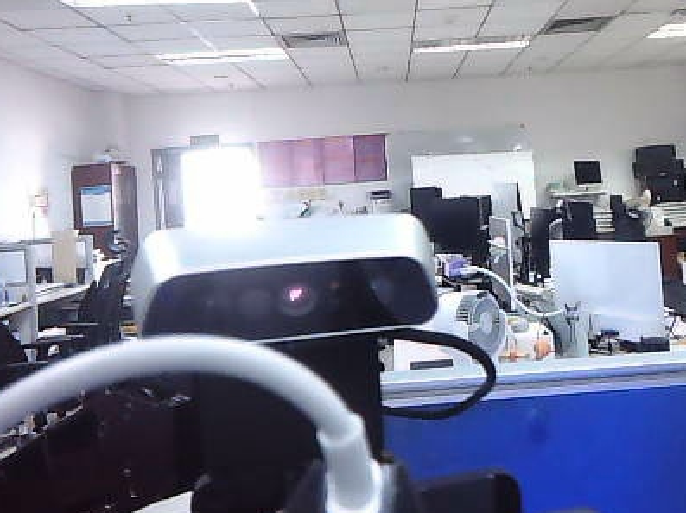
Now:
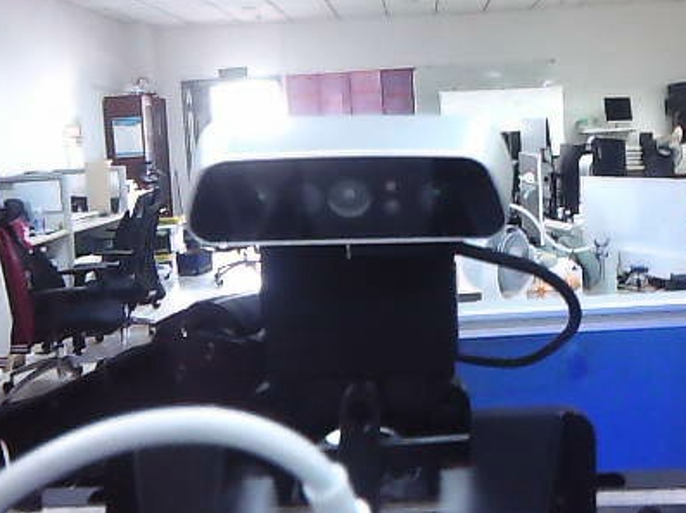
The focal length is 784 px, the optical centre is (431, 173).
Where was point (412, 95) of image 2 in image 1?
[384, 161]
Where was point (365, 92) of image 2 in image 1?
[337, 158]
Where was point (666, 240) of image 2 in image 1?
[636, 303]
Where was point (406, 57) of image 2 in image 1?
[379, 124]
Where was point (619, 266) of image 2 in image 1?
[590, 330]
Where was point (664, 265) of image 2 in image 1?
[634, 328]
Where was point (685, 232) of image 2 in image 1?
[653, 295]
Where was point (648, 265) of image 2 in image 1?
[619, 328]
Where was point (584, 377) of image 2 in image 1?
[544, 441]
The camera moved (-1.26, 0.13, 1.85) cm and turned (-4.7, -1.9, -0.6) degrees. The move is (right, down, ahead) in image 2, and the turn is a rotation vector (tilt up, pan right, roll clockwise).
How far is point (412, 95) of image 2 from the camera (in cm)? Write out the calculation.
Match in image 1: (384, 161)
Lens distortion: small
Without the rotation = (384, 161) rotated by (4.7, 1.9, 0.6) degrees = (410, 96)
Parallax in x = 410 - 412 = -2 px, too small to triangulate
Depth by eye ≈ 709.3 cm
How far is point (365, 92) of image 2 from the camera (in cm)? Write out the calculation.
Match in image 1: (337, 158)
Lens distortion: small
Without the rotation = (337, 158) rotated by (4.7, 1.9, 0.6) degrees = (363, 93)
Parallax in x = 363 - 365 = -2 px, too small to triangulate
Depth by eye ≈ 709.8 cm
